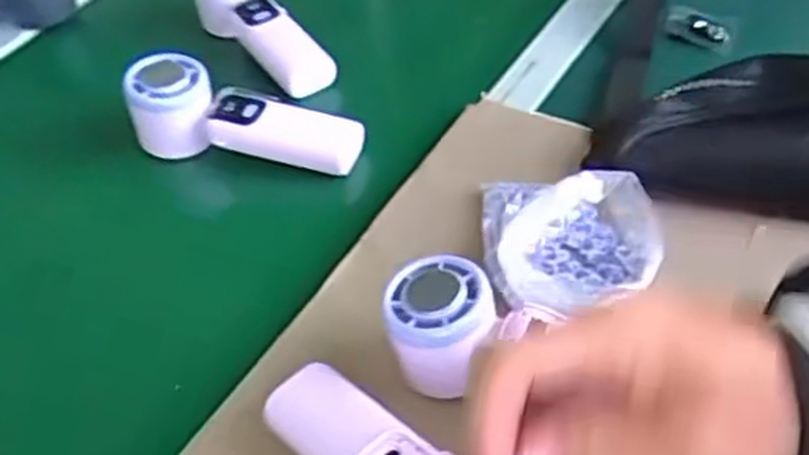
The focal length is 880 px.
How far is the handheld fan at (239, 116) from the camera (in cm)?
61.5
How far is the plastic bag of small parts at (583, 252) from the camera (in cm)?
52.5
